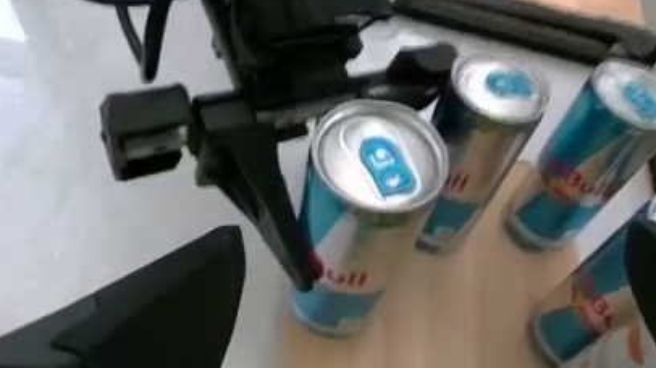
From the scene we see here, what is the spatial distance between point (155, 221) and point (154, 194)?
0.081 feet

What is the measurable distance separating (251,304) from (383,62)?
0.285 metres

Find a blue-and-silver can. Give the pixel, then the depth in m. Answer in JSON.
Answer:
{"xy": [361, 207], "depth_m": 0.202}

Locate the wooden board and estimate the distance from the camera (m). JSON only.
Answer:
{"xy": [433, 360], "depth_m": 0.305}

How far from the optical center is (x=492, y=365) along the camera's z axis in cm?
30.6

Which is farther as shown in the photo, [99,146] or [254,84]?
[99,146]

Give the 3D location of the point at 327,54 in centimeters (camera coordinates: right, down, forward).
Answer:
(0.0, -6.4, 25.6)

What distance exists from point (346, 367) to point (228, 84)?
0.294 m

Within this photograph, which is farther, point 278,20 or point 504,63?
point 504,63

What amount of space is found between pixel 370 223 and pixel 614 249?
0.411 feet

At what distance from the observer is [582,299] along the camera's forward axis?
0.261 meters

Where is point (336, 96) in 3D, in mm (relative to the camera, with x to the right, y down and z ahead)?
(5, -44, 259)

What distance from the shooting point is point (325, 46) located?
25.5 cm

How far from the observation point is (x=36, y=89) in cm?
46.3

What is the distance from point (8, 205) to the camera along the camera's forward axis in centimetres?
39.4

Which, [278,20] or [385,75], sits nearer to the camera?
[278,20]

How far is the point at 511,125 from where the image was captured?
0.825ft

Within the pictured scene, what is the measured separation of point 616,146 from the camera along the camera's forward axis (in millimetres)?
263

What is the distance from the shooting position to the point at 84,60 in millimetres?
491
